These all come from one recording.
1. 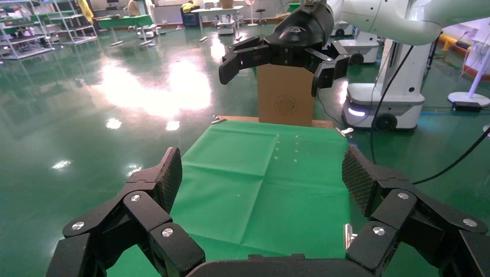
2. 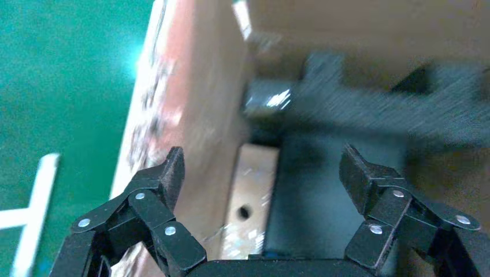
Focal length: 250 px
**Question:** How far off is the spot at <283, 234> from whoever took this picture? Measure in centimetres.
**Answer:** 31.8

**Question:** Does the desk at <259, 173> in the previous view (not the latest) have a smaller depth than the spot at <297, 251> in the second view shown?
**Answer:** Nope

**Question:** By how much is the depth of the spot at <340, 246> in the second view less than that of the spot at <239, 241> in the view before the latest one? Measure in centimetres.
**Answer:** 33.6

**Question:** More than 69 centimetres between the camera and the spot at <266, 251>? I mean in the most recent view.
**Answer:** Nope

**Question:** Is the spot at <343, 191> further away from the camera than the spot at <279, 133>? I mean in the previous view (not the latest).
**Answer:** Nope

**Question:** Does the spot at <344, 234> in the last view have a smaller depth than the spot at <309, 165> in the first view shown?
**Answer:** Yep

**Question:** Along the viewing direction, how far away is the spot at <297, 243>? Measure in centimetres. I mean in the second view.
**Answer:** 31.5

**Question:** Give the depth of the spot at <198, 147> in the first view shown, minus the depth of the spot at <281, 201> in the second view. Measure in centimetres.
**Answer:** 67.6

